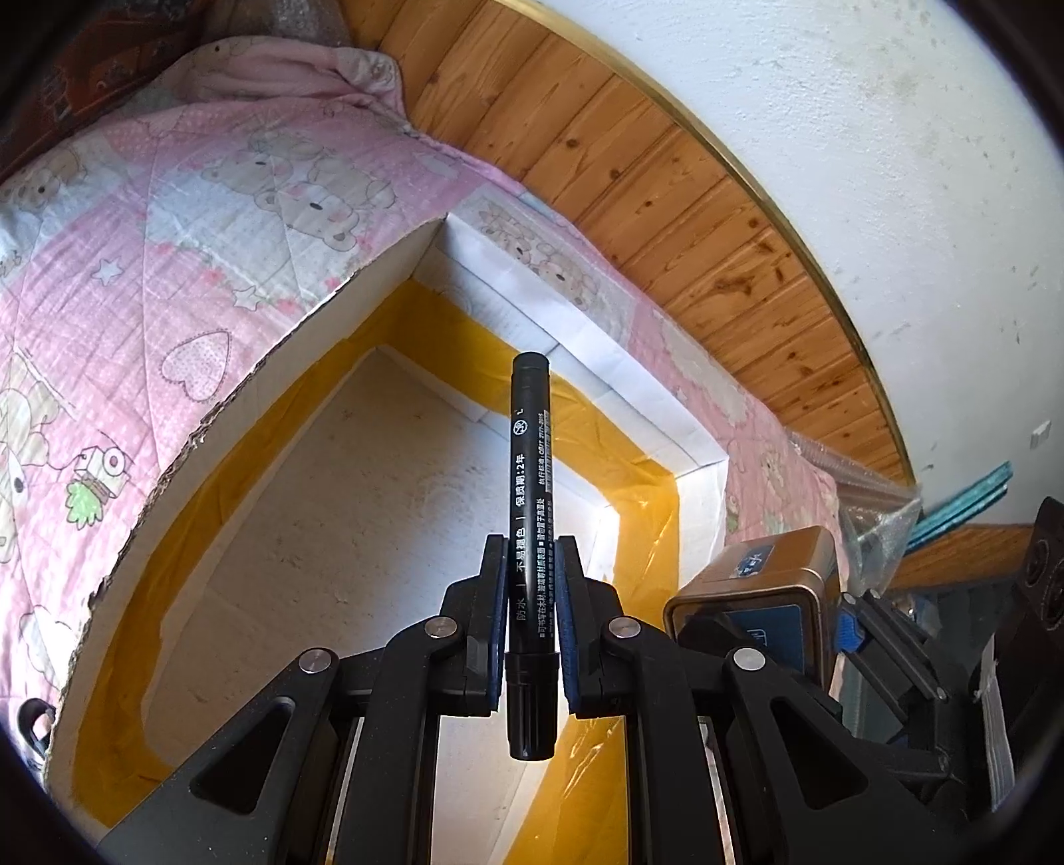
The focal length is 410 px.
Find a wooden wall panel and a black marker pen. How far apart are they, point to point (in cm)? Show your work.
Wooden wall panel: at (665, 187), depth ≈ 43.4 cm
Black marker pen: at (529, 466), depth ≈ 12.5 cm
Offset in the image plane ≈ 37.9 cm
Depth offset = 43.4 - 12.5 = 30.9 cm
Distance = √(offset in the image plane² + depth offset²) = √(37.9² + 30.9²) = 48.9 cm
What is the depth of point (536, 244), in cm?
45.0
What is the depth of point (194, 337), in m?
0.191
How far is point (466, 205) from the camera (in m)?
0.407
